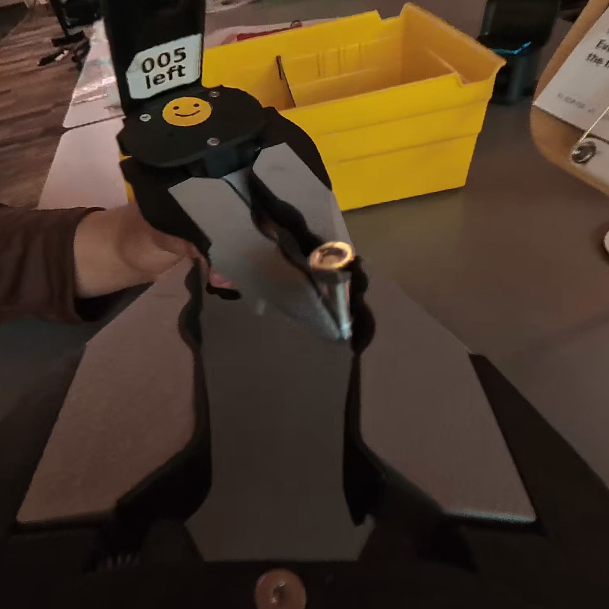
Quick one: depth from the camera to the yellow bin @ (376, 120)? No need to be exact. About 32cm.
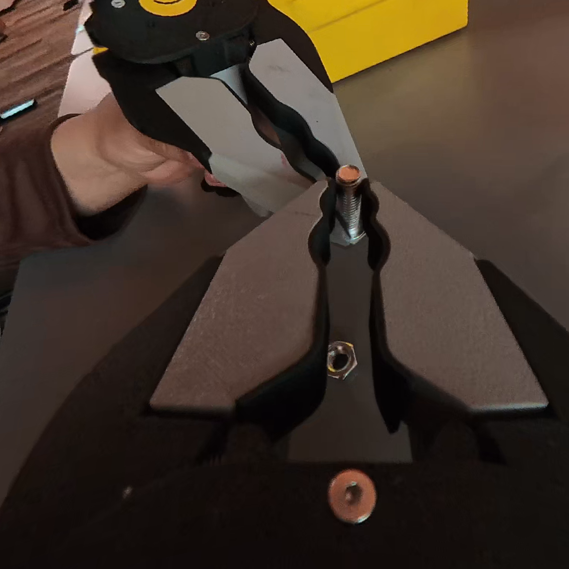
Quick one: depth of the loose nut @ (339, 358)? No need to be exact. About 20cm.
